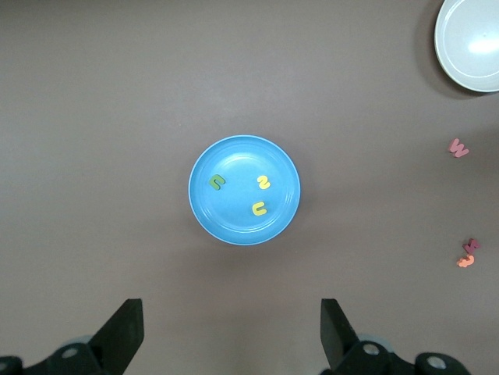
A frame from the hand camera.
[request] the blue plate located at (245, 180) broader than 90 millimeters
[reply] Yes
